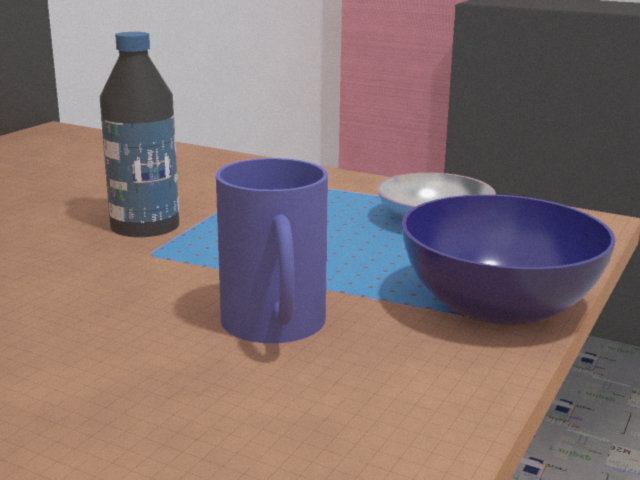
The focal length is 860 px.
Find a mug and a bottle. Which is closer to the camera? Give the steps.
Mug: at (257, 244), depth: about 58.6 cm
Bottle: at (139, 143), depth: about 76.9 cm
Depths: 58.6 < 76.9
Closer to the camera: mug
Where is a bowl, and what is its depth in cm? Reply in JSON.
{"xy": [506, 243], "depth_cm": 72.2}
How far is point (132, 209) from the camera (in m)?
0.792
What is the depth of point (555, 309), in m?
0.611
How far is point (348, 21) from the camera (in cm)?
260.7
